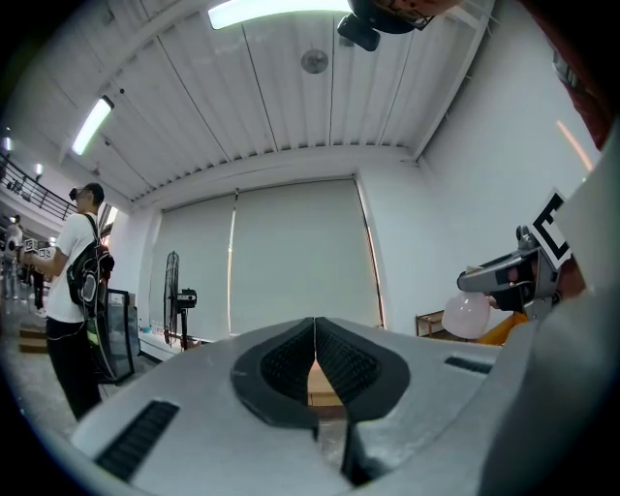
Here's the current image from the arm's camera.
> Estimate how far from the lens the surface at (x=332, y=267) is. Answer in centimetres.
About 165.1 centimetres.
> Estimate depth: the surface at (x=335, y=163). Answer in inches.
About 73.1 inches.
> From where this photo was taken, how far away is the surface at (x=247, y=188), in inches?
Around 80.5 inches.
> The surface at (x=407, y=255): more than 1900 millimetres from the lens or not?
Nope
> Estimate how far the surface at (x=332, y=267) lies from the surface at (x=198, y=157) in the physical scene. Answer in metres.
My estimate is 2.482 metres.
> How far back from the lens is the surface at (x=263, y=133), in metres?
It's about 1.548 metres away.
